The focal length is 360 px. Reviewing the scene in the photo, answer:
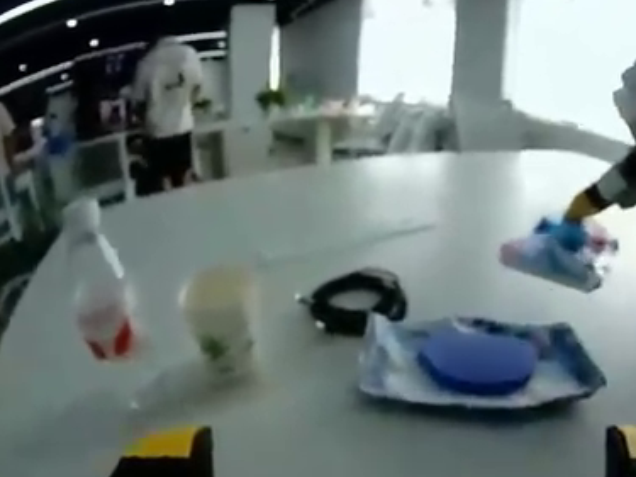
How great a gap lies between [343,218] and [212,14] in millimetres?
6091

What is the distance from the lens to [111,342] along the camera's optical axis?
9.19 inches

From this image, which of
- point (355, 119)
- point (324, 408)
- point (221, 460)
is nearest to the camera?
point (221, 460)

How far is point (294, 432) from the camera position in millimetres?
240

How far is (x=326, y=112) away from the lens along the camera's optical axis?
3343 millimetres

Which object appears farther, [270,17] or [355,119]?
[270,17]

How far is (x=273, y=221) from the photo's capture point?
657 millimetres

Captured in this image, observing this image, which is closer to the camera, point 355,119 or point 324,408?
point 324,408

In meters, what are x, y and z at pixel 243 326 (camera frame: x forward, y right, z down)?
(0.279, -0.062, 0.068)

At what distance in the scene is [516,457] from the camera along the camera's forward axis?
18.9cm

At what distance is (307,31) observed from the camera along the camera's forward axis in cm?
529.9

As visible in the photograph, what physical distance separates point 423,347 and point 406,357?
20 millimetres

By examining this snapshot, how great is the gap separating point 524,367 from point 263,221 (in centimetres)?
51.4

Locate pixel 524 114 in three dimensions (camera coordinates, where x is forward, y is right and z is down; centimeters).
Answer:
(228.0, 148.8, -98.8)

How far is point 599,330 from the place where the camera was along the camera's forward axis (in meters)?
0.297

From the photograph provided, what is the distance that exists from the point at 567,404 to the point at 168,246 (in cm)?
60.4

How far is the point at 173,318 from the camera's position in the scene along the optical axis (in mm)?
392
